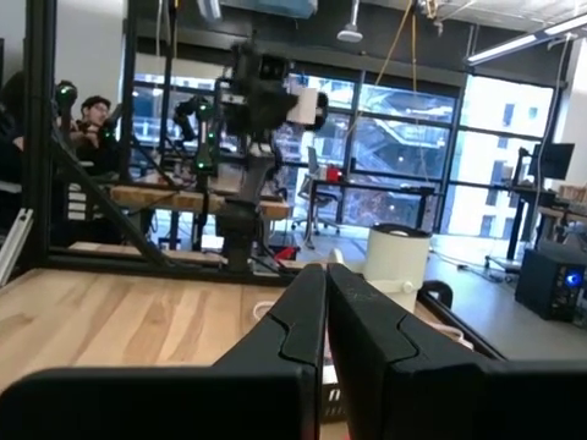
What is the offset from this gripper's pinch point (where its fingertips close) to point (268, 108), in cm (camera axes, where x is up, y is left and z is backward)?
(17.4, 4.6, -44.8)

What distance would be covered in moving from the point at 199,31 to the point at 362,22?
1.73 m

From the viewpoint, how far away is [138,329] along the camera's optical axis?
1.781 feet

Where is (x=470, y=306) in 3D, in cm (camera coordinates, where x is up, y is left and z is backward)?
(-67.6, -138.5, -311.1)

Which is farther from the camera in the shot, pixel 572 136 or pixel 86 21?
pixel 572 136

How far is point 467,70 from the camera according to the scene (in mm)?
4494

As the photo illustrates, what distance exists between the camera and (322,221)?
179.00 inches

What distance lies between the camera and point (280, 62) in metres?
0.59

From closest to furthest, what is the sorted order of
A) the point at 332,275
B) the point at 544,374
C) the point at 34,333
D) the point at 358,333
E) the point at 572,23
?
the point at 544,374, the point at 358,333, the point at 332,275, the point at 34,333, the point at 572,23

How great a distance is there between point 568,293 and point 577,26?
81.97 inches

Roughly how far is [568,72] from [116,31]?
15.769ft

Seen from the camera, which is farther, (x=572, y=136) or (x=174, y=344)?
(x=572, y=136)

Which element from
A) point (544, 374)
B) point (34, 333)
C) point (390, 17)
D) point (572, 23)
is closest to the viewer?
point (544, 374)

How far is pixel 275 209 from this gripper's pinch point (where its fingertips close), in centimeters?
157.9

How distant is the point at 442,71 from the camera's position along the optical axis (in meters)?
4.47

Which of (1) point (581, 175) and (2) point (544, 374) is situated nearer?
(2) point (544, 374)

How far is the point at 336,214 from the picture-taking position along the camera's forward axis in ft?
14.99

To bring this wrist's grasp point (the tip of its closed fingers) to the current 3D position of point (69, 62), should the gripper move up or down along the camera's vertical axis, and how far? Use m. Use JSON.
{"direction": "up", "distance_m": 1.324}

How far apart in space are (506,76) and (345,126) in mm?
1987

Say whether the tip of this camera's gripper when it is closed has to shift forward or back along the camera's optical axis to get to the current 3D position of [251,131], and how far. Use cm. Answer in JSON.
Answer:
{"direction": "forward", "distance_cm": 45.7}

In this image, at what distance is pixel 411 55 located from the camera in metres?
4.41

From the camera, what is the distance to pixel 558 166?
3520mm

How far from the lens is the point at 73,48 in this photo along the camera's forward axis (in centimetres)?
325.8

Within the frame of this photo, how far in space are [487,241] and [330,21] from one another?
312.2 centimetres

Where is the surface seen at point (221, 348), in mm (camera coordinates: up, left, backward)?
(-169, 94, -523)

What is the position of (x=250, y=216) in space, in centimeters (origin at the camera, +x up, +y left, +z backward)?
(0.6, 8.0, -74.0)

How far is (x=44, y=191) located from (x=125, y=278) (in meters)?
0.20
